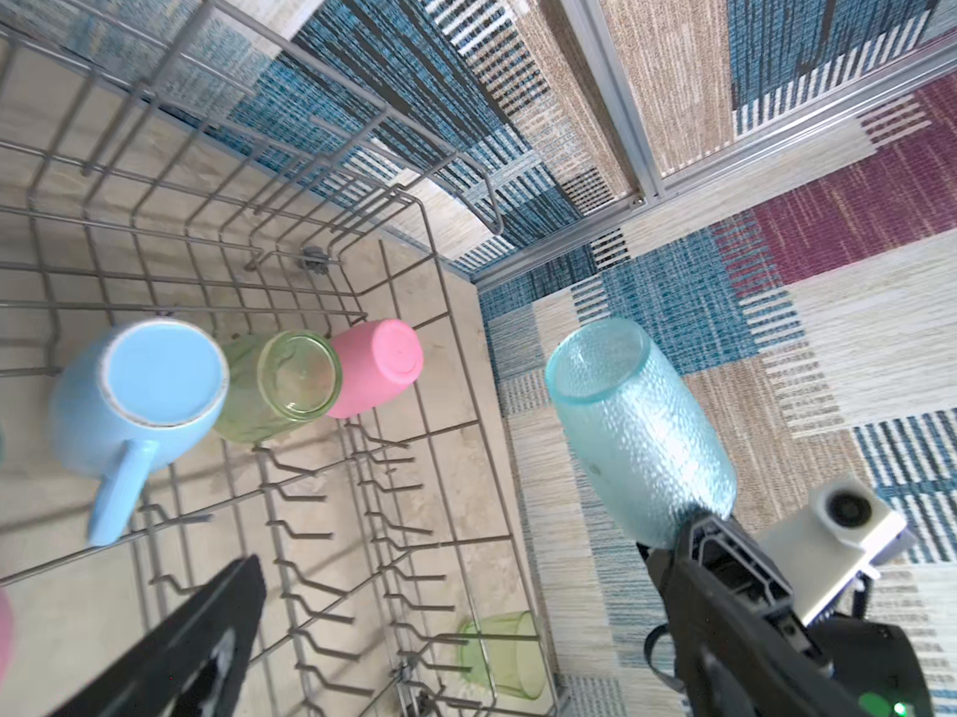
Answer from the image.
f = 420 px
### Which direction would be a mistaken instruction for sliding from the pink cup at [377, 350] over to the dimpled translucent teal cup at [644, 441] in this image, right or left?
Left.

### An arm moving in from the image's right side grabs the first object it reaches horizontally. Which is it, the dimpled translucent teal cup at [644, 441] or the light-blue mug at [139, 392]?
The dimpled translucent teal cup.

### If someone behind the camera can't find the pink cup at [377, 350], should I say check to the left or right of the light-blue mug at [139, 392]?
Right.

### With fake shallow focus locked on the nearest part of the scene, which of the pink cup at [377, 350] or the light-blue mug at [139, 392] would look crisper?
The light-blue mug.

